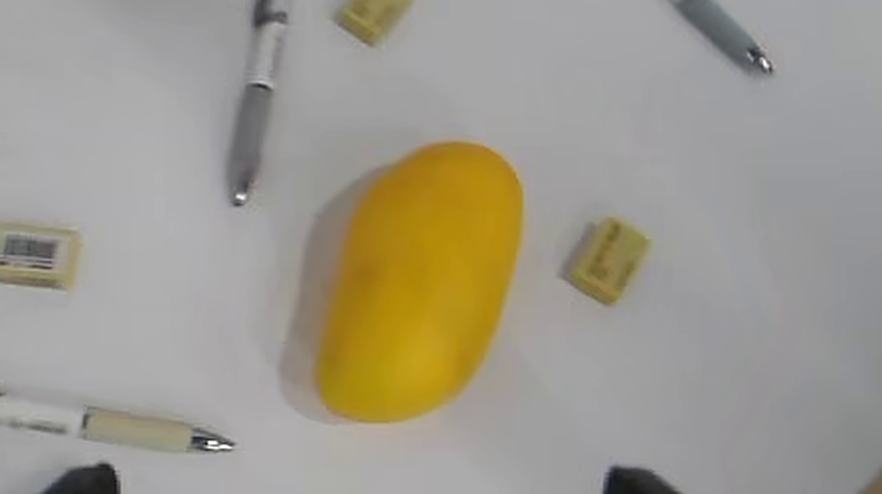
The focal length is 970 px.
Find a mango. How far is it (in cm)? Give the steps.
Position in the image: (420, 279)
Opposite edges: (383, 422), (461, 142)
Size in the image = √((461 - 383)² + (422 - 142)²) = 291 px
Real size ≈ 11.2 cm
Distance from the camera = focal length × real size / size in the image = 970 × 11.2 / 291 = 37.3 cm
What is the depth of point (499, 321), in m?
0.365
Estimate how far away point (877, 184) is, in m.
0.443
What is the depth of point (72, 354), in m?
0.367
